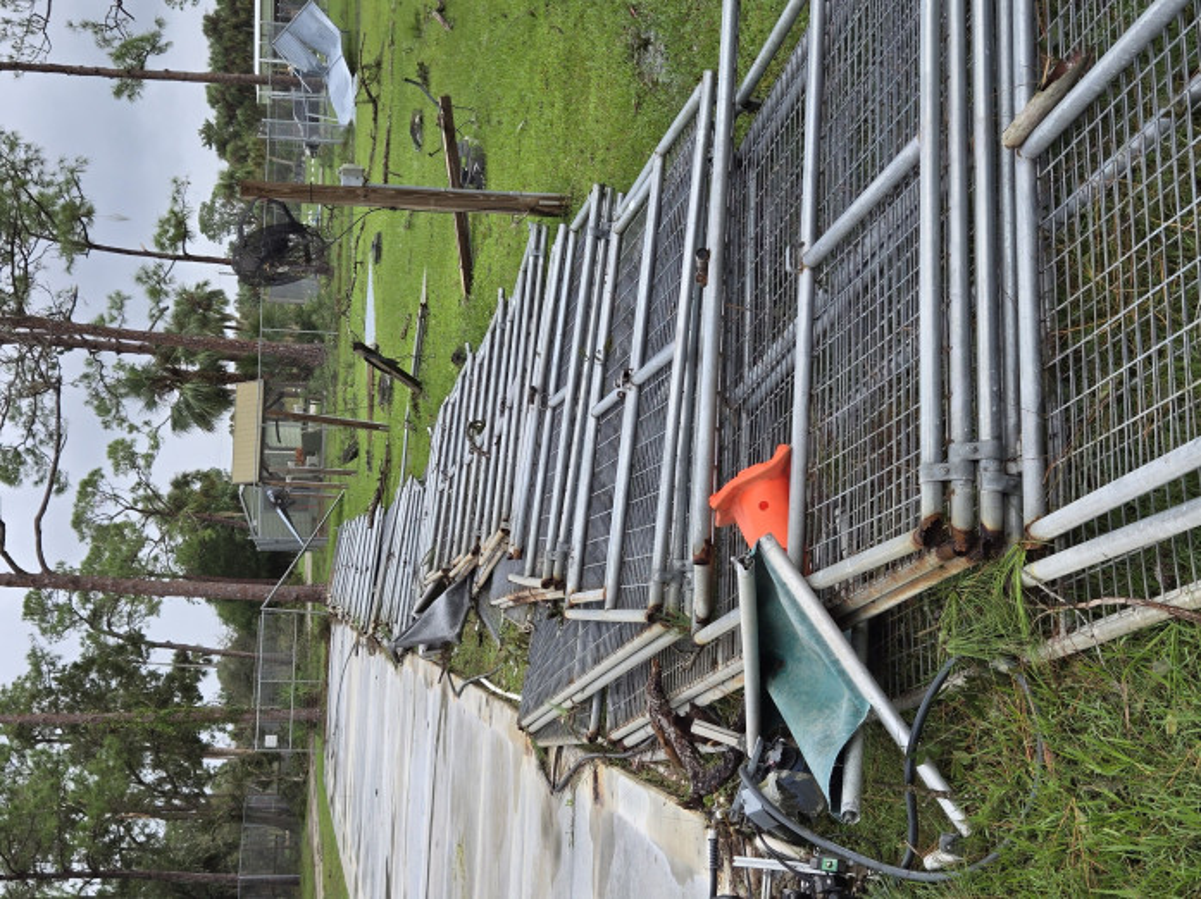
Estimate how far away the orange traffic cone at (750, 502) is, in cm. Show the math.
Endpoints: (785, 443), (785, 549)
Real size ≈ 37.2 cm
Size in the image = 549 − 443 = 106 px
Focal length ≈ 1070 px
Depth = focal length × real size ÷ size in the image = 1070 × 37.2 ÷ 106 = 375.5 cm
